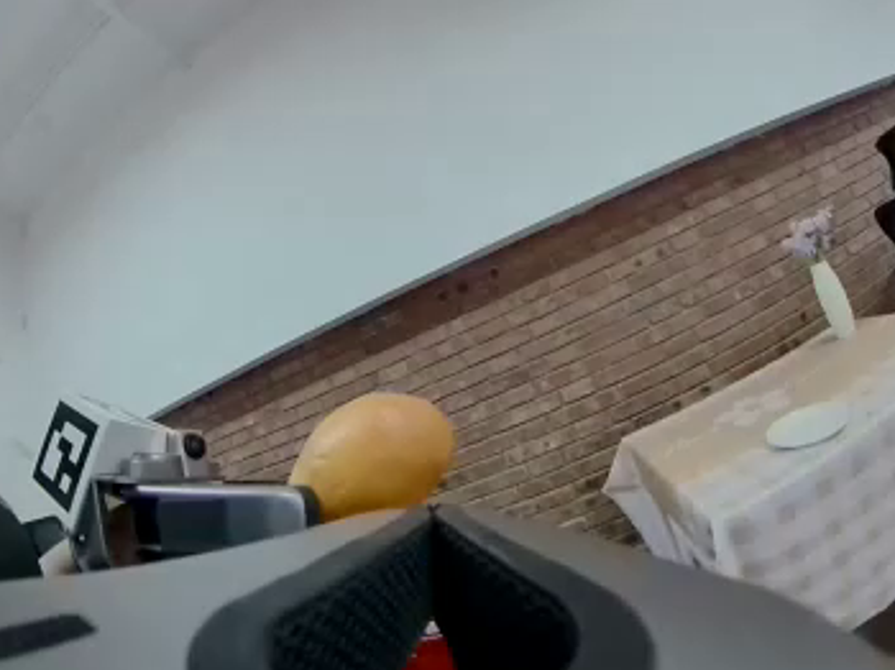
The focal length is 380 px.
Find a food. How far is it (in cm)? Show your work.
Position in the image: (372, 451)
Edges: (295, 466), (454, 439)
Span in pixels = √((454 − 295)² + (466 − 439)²) = 161 px
True span ≈ 7.8 cm
Distance from the camera = focal length × true span / span in pixels = 380 × 7.8 / 161 = 18.4 cm
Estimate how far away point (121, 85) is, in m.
1.570
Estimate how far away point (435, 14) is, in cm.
130.8
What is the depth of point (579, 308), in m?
1.232
